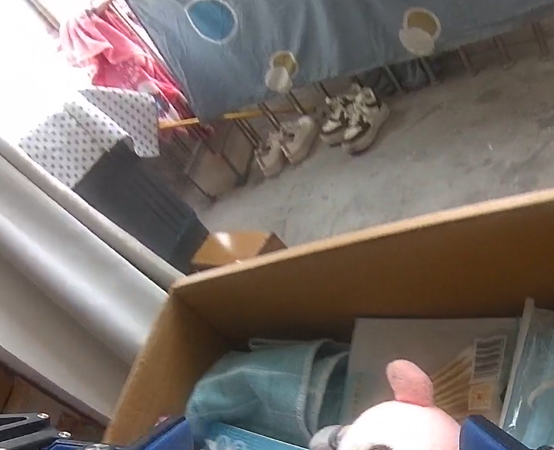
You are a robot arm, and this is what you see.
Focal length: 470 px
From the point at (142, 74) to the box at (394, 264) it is 6.8 ft.
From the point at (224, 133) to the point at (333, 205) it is 2.8 ft.
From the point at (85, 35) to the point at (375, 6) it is 4.2 ft.
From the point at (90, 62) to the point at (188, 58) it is 1.5 ft.
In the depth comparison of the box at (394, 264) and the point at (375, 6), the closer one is the box at (394, 264).
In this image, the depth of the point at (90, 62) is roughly 6.3 ft.
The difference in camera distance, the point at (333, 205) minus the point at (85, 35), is -1.3 ft.
